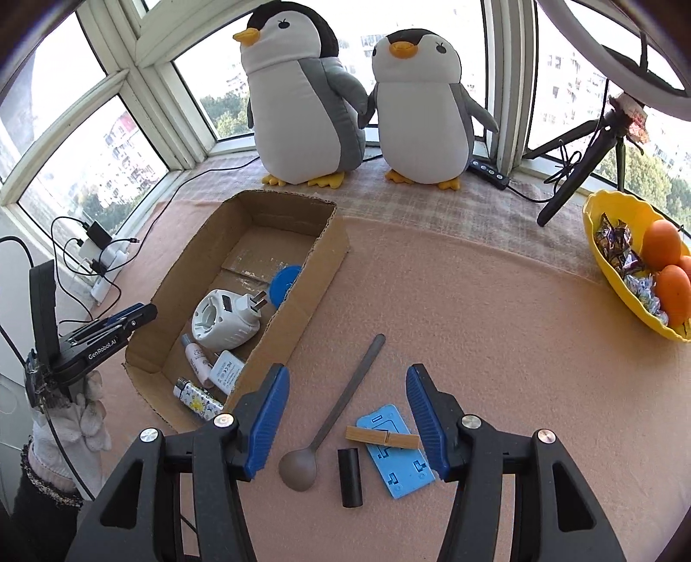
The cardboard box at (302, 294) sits 0.228 m from the camera.
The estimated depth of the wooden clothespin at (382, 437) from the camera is 0.183 m.
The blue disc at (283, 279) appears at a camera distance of 0.268 m.
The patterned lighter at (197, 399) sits 0.211 m from the camera.
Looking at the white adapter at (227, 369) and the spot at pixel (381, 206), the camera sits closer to the white adapter at (227, 369).
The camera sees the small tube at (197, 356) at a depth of 0.245 m.
